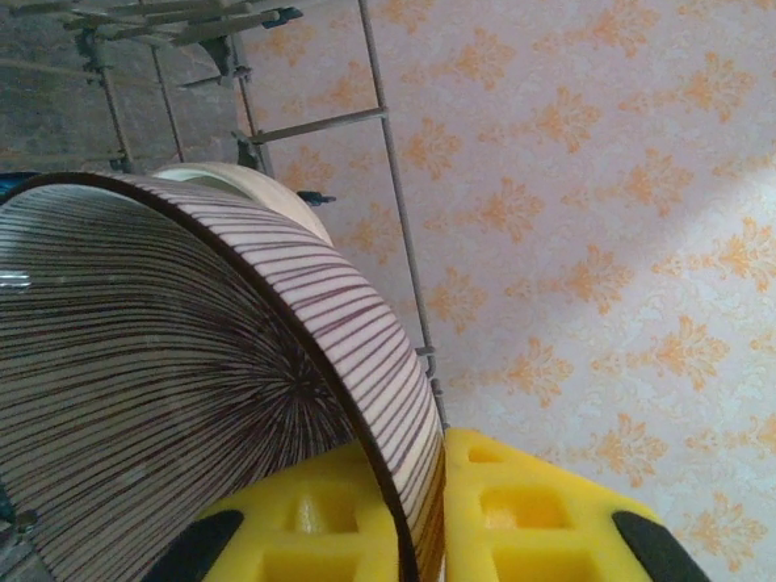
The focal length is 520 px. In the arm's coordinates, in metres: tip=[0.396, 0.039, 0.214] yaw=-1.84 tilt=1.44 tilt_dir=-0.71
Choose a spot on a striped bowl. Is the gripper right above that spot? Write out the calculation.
Striped bowl: pixel (193, 346)
Going straight down, the gripper lands at: (22, 496)
Error right in the image ≈ 0.002 m
Error up in the image ≈ 0.035 m
Image right, in the arm's axes = (cos(yaw), sin(yaw)) = (cos(-1.84), sin(-1.84)) = (-0.266, -0.964)
Image up, in the arm's axes = (-sin(yaw), cos(yaw)) = (0.964, -0.266)
Move = error right × image right + error up × image up = 0.002 × (-0.266, -0.964) + 0.035 × (0.964, -0.266) = (0.033, -0.011) m
New position = tip + move = (0.396, 0.039) + (0.033, -0.011) = (0.429, 0.028) m
Distance to move = √(0.033² + (-0.011)²) = 0.035 m
Lined up (within 0.02 m)? 0.035 ≥ 0.02, so no
